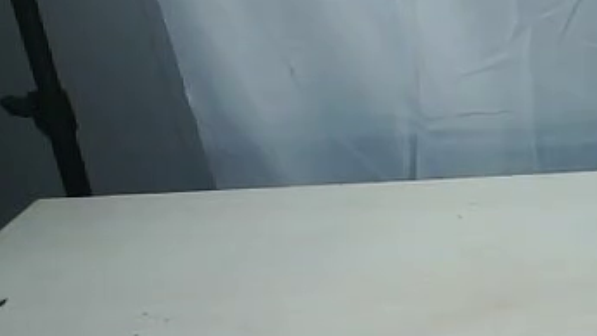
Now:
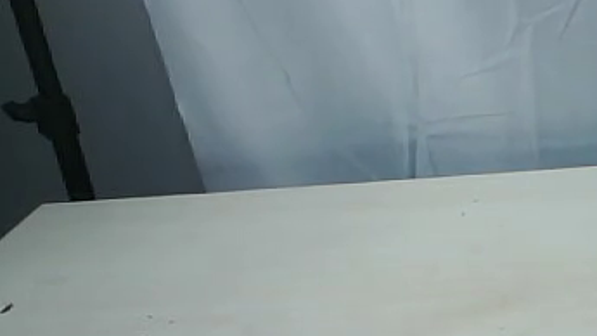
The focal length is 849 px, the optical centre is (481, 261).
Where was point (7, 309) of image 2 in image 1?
[1, 304]
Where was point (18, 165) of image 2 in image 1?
[13, 159]
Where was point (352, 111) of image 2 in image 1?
[350, 110]
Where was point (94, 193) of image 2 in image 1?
[91, 188]
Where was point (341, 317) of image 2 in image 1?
[337, 318]
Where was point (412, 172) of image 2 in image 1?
[413, 166]
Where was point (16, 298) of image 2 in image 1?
[10, 294]
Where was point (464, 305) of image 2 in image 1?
[460, 307]
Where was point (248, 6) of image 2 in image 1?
[247, 3]
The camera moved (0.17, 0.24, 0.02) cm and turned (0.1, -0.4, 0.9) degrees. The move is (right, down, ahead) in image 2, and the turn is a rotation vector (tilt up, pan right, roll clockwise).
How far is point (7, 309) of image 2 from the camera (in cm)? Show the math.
Same point in image 1: (1, 304)
Lens distortion: too large to triangulate
Depth ≈ 57.1 cm
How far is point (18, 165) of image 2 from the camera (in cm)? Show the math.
Same point in image 1: (13, 159)
Lens distortion: too large to triangulate
Depth ≈ 80.2 cm
